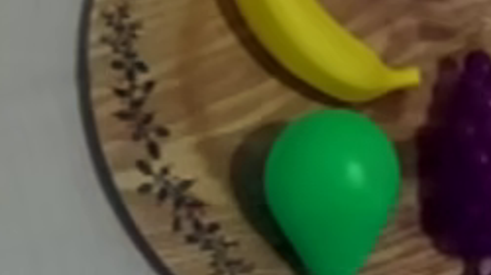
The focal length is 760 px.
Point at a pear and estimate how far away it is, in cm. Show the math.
Location: (332, 181)
Opposite edges: (295, 254), (362, 117)
Size in the image = √((362 - 295)² + (254 - 117)²) = 153 px
Actual size ≈ 7.9 cm
Depth = focal length · actual size / size in the image = 760 · 7.9 / 153 = 39.2 cm
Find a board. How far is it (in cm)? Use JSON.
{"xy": [122, 63], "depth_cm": 40.3}
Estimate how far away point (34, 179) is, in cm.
39.4
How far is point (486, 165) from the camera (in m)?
0.410
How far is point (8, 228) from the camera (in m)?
0.387
